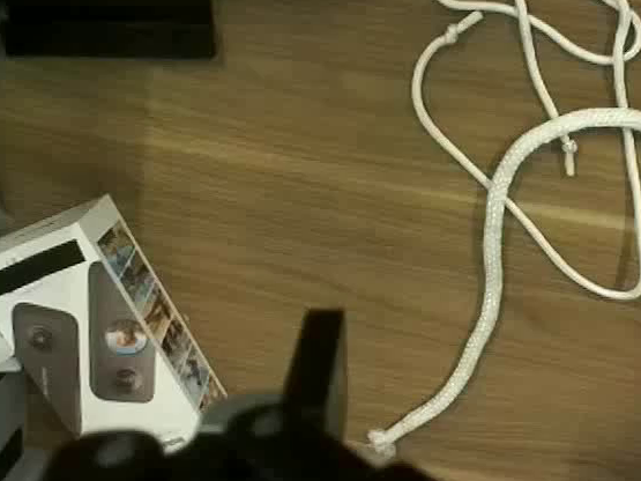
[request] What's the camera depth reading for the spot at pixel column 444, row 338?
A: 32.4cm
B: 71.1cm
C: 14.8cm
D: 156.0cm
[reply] B: 71.1cm
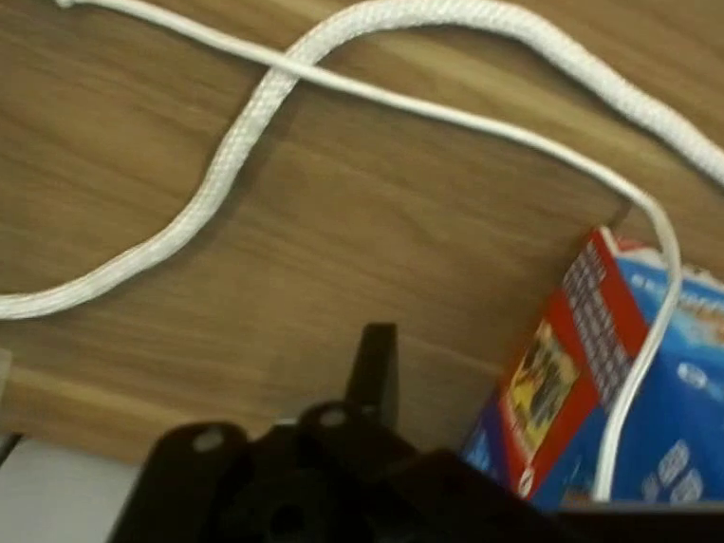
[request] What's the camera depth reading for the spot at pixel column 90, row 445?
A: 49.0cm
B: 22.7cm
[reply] A: 49.0cm
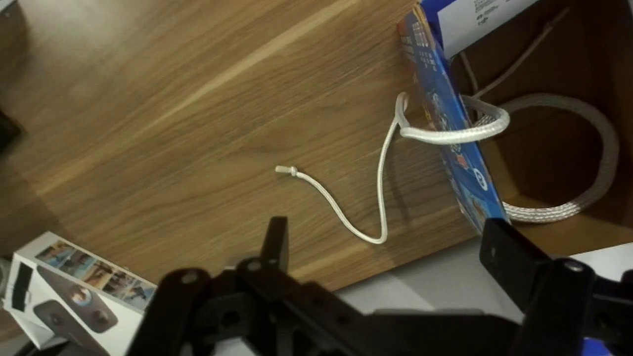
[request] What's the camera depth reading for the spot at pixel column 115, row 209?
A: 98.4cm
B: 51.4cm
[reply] B: 51.4cm
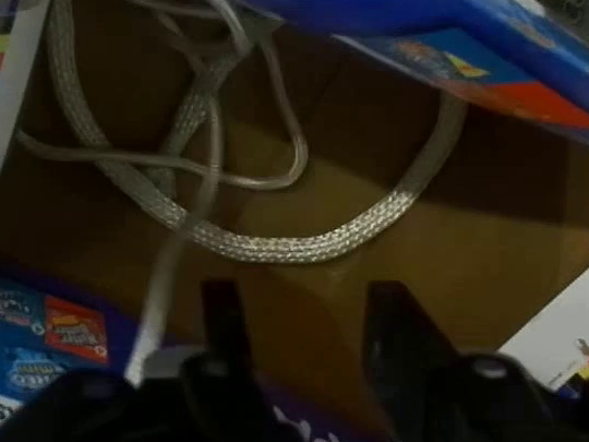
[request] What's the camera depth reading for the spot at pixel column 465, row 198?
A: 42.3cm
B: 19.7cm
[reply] A: 42.3cm
